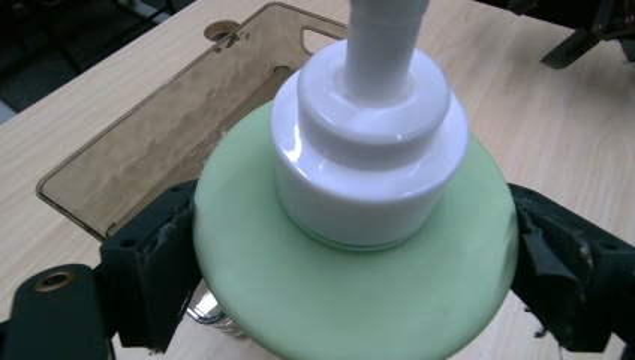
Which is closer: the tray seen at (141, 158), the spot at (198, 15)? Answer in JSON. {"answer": "tray seen at (141, 158)"}
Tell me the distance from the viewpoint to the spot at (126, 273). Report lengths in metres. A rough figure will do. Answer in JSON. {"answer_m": 0.06}
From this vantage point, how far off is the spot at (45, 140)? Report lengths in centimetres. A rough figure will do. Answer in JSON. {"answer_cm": 33}
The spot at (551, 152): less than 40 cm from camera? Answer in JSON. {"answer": true}
